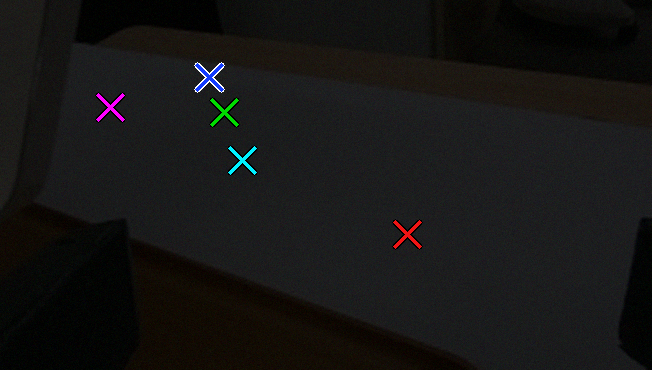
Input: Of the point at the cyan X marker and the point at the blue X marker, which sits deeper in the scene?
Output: the point at the blue X marker
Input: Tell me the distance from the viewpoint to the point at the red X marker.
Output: 30.3 centimeters
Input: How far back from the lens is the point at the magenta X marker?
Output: 47.4 centimeters
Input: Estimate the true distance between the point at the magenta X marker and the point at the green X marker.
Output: 10.9 centimeters
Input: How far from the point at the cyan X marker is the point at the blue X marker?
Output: 14.4 centimeters
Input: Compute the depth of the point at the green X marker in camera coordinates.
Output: 44.1 centimeters
